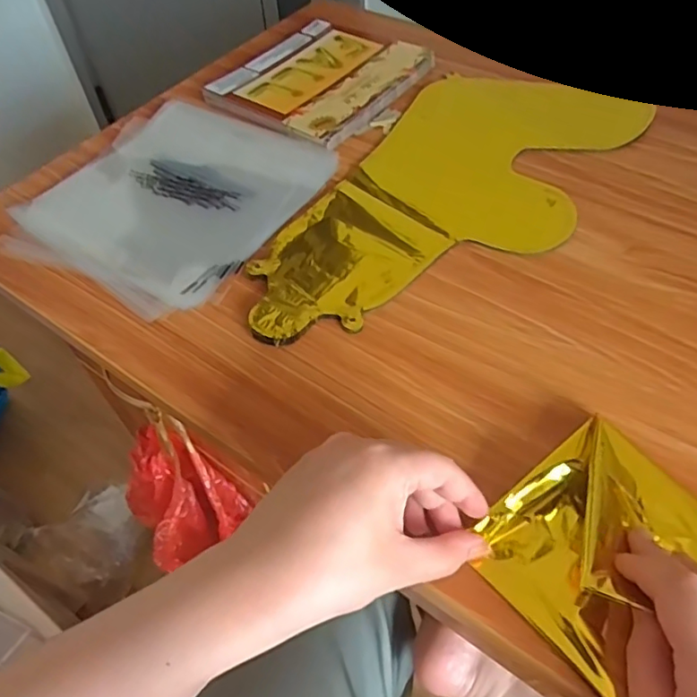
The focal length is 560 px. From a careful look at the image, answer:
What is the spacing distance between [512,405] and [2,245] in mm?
421

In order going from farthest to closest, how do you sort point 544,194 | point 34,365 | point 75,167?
point 34,365 → point 75,167 → point 544,194

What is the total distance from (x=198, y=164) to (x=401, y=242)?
0.209m

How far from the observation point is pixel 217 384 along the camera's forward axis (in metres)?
0.373

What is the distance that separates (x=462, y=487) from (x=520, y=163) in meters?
0.335

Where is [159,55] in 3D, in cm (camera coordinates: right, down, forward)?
(-49.7, -77.0, 148.1)

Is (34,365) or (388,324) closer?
(388,324)

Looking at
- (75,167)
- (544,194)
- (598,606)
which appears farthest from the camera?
(75,167)

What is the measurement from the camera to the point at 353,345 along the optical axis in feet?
1.292

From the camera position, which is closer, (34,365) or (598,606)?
(598,606)

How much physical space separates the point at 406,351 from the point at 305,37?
43.6 cm

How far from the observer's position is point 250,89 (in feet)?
1.854

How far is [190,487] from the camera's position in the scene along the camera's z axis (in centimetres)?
53.1

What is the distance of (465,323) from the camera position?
403 mm

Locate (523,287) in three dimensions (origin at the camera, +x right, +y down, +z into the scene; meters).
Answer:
(0.130, -0.046, 0.419)

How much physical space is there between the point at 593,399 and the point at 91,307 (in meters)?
0.360

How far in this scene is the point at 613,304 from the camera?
1.323 ft

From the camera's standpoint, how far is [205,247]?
44.6 centimetres

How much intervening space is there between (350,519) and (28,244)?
37.5 cm

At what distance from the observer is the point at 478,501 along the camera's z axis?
0.296m

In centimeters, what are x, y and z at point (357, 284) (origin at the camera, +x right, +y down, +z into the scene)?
(0.6, -4.8, 42.3)

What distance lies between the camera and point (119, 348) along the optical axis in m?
0.400
